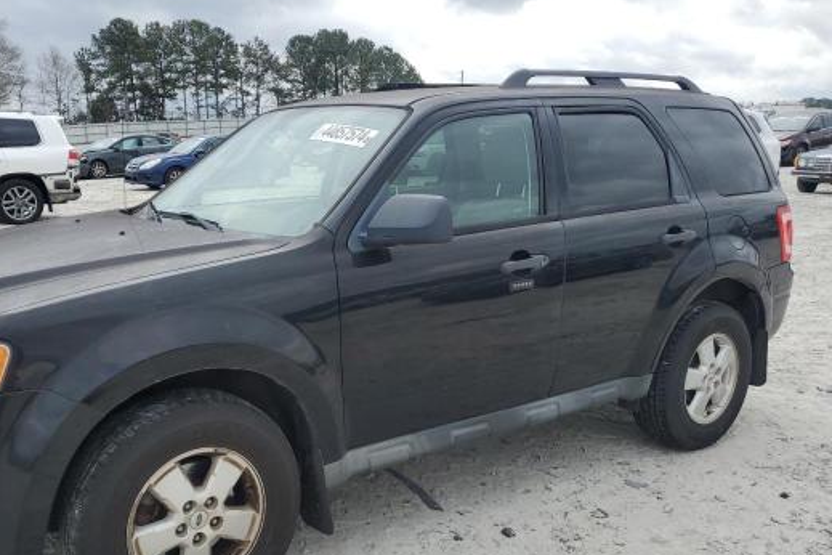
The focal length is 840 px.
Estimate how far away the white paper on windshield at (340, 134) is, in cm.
331.2
